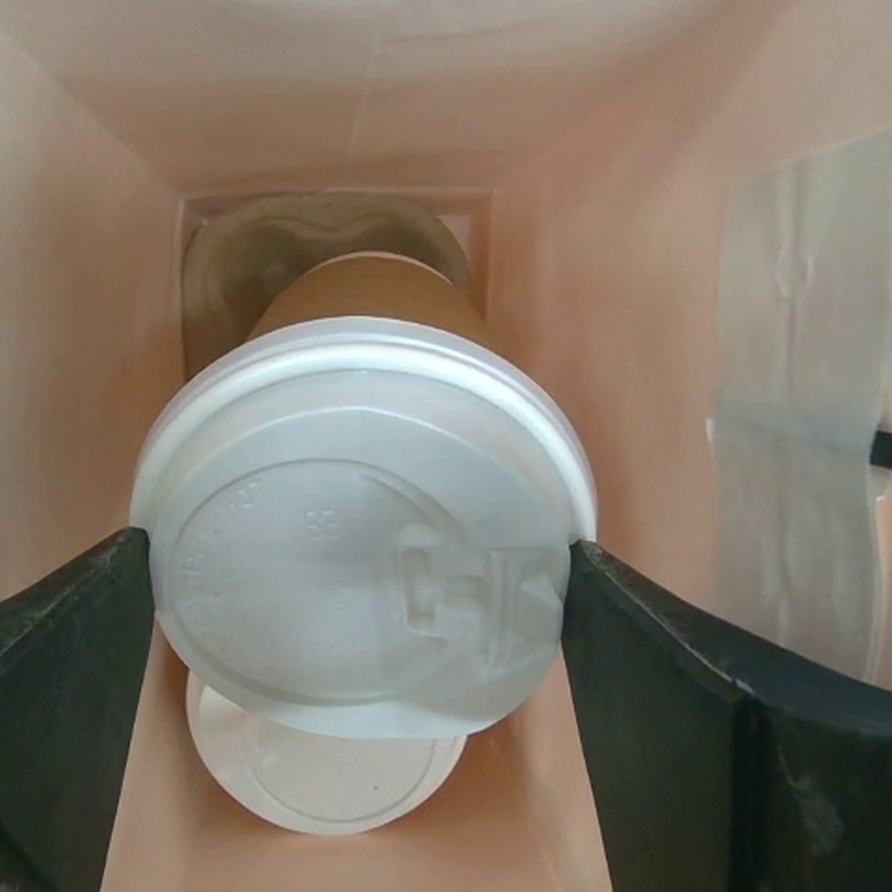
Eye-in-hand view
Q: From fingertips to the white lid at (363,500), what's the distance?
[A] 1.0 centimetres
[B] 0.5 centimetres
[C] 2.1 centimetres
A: C
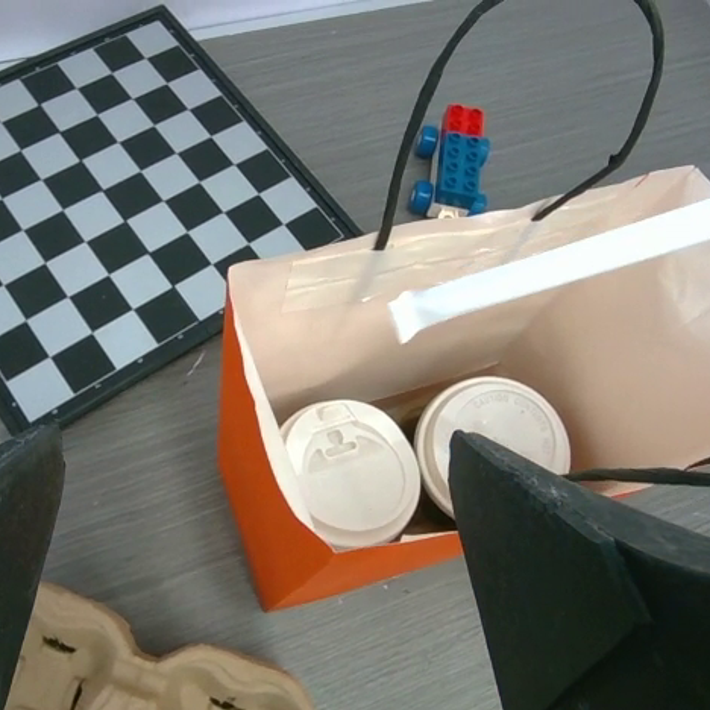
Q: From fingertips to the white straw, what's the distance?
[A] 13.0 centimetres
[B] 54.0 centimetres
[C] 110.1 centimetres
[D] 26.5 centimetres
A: A
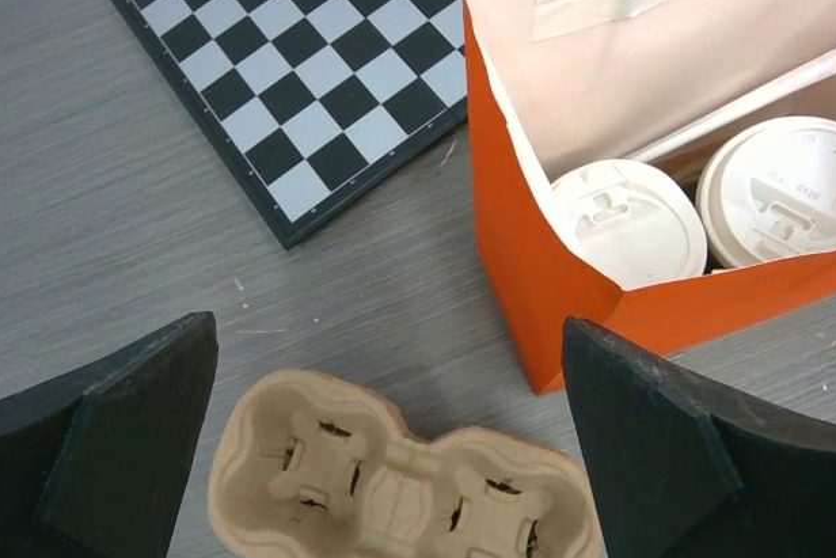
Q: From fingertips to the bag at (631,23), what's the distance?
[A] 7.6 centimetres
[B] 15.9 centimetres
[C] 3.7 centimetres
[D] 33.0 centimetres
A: B
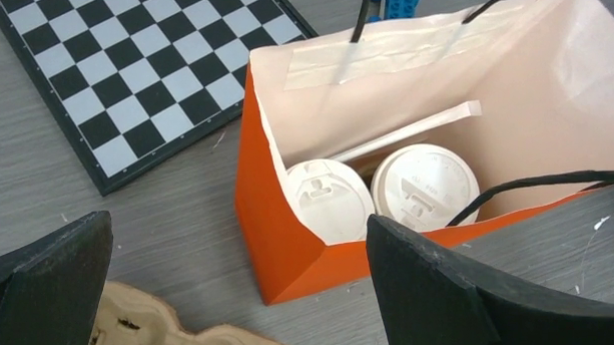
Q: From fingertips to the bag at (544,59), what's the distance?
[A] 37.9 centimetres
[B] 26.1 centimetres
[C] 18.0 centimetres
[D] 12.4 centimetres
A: B
